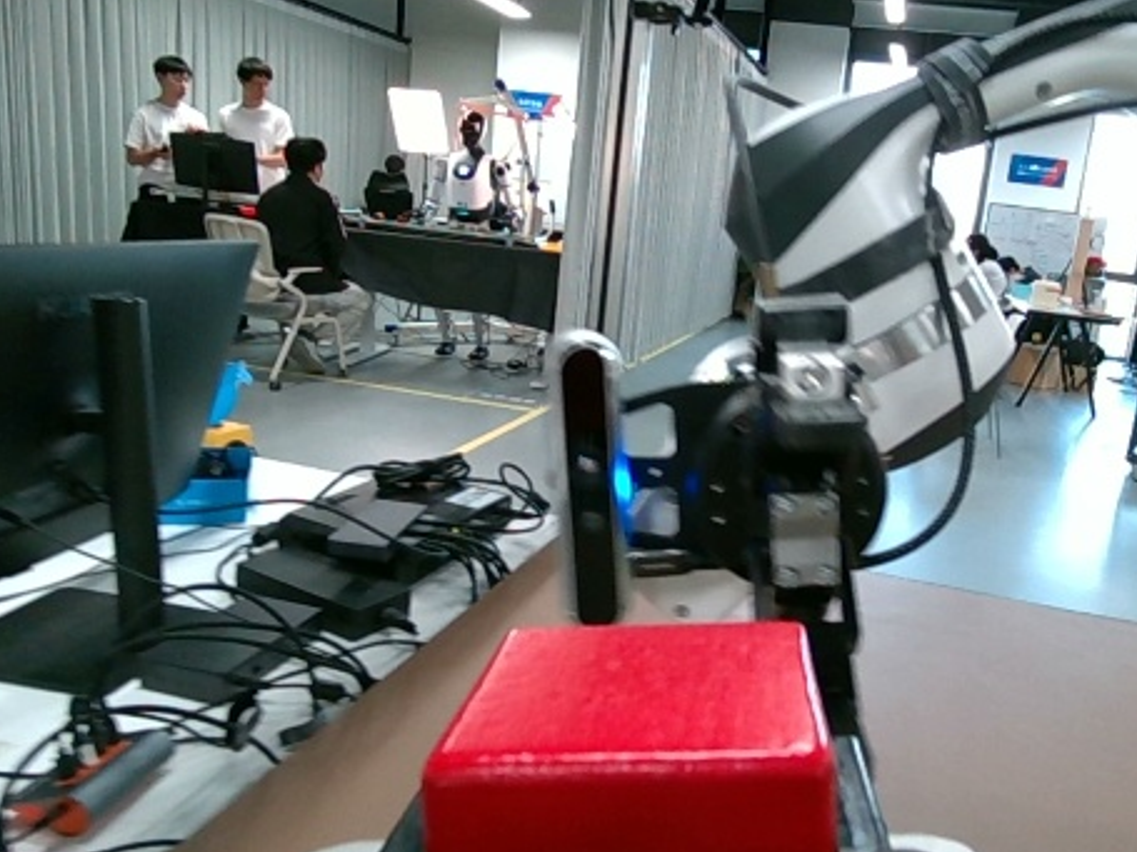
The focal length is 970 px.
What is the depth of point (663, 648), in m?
0.15
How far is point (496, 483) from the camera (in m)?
1.39
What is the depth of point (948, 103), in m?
0.44
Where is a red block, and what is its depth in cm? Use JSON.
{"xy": [633, 780], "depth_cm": 11.2}
